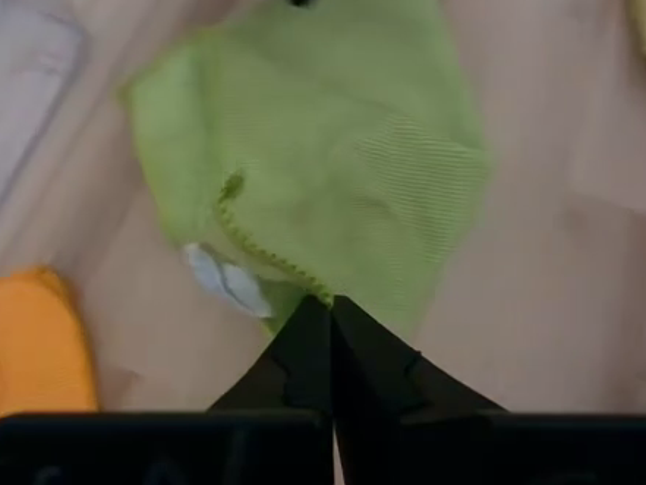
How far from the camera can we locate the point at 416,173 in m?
0.237

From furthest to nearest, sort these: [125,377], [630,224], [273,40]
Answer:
[273,40], [630,224], [125,377]

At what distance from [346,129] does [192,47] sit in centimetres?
10.0

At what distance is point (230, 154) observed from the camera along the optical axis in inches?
9.48

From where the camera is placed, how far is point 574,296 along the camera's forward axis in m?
0.228

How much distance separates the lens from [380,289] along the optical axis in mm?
225

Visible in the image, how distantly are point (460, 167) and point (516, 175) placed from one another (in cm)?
3.1

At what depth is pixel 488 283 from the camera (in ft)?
0.755

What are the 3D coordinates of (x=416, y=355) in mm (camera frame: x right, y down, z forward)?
(15, 18, 77)

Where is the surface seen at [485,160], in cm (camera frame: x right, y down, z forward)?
(8.2, -4.2, 24.9)

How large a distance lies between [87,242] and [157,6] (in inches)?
6.12

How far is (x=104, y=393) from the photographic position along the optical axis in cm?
21.3

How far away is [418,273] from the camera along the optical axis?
0.751 ft

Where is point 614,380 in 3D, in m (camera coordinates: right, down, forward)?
(0.127, 0.060, 0.217)

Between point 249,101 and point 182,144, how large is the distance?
0.043 m

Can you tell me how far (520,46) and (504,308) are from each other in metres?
0.151

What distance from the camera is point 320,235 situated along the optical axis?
9.05 inches

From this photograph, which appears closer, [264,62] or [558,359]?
[558,359]

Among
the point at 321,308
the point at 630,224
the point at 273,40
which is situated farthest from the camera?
the point at 273,40

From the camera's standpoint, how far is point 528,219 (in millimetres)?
240

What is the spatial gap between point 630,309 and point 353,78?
17.6 centimetres

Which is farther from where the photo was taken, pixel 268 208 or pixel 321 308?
pixel 268 208
